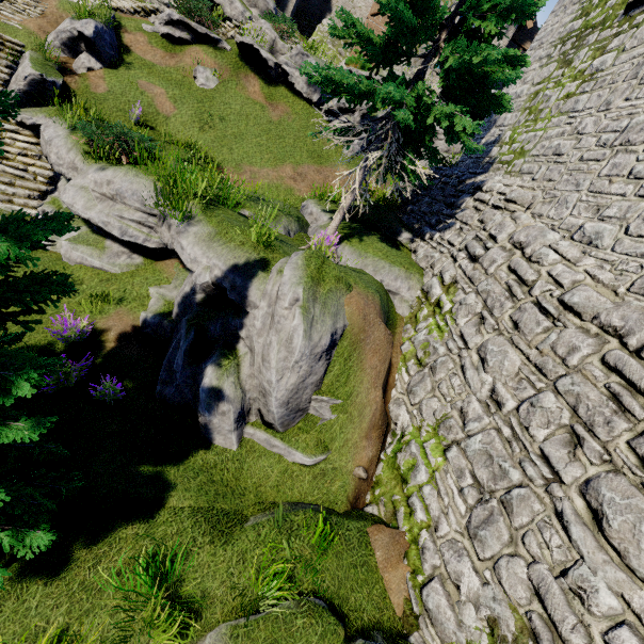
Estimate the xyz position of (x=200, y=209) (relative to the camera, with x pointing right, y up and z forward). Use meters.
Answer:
(-2.61, 2.43, 7.30)

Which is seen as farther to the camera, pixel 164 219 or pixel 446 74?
pixel 446 74

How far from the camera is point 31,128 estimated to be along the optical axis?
36.7 feet

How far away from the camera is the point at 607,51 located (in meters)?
7.63

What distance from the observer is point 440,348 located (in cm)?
694

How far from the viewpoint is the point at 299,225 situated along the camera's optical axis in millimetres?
10843

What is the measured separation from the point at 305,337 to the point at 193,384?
218 cm

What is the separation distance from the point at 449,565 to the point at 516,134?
35.6ft

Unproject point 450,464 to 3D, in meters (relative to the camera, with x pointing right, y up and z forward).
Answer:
(2.02, -2.24, 5.44)

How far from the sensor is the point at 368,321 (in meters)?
6.46

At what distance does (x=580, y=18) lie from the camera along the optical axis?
939 centimetres

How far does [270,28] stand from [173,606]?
2063cm

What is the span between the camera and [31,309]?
3.47 meters

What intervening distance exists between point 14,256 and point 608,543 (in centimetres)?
630

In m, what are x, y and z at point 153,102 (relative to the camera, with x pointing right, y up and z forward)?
(-6.95, 9.01, 13.81)

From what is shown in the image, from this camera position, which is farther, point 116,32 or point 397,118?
point 116,32

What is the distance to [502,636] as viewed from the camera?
3838 mm

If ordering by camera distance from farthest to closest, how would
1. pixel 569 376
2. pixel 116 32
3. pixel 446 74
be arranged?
pixel 116 32
pixel 446 74
pixel 569 376

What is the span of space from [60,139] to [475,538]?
13425mm

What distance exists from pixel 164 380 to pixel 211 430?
1.24m

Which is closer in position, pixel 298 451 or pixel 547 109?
pixel 298 451

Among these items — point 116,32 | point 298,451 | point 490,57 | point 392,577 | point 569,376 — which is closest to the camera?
point 569,376

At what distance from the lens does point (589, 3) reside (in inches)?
367
